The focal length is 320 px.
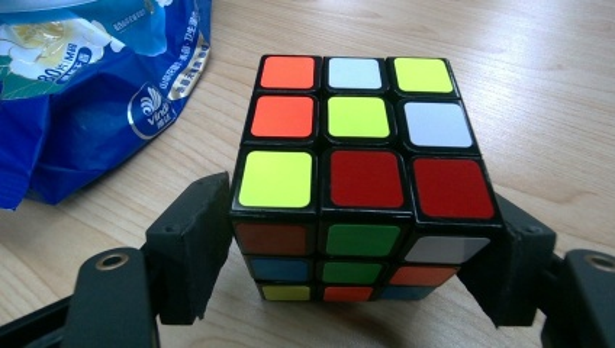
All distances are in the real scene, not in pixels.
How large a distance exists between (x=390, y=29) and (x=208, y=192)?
0.19m

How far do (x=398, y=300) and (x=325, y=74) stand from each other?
7.9 cm

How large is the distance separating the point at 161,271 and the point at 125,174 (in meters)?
0.09

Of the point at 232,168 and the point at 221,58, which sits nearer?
the point at 232,168

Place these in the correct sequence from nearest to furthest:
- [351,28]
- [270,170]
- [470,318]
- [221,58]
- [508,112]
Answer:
[270,170], [470,318], [508,112], [221,58], [351,28]

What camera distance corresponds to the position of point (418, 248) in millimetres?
63

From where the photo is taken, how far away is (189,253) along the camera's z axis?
0.06m

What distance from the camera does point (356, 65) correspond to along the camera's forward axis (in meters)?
0.08

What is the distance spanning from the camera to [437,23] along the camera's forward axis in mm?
217

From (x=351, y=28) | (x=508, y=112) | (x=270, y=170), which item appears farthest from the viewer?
(x=351, y=28)

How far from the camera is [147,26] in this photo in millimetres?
168

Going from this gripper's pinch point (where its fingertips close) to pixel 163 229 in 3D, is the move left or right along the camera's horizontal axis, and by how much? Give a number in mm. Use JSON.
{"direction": "left", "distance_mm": 38}

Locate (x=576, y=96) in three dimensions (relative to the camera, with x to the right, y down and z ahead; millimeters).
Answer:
(149, -43, 172)

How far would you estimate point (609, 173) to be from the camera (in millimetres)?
141

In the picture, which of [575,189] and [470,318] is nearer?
[470,318]

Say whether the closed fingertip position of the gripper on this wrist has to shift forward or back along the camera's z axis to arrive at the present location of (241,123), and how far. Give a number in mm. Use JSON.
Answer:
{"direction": "forward", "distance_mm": 45}

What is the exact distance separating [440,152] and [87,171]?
131 mm

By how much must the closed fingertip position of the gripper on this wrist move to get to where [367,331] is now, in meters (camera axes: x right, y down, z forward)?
(0.011, 0.045, -0.011)

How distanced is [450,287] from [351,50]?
0.485 ft

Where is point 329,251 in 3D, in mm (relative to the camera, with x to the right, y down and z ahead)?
(5, 16, 65)

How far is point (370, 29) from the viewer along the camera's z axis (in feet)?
0.69

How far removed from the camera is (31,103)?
0.11 meters

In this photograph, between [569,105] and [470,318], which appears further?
[569,105]

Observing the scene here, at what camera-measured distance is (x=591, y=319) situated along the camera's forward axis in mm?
47

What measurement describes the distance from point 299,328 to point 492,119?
0.454 feet

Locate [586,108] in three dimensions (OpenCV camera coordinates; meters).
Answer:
(0.150, -0.035, 0.167)

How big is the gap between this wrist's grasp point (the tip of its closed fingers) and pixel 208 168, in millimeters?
60
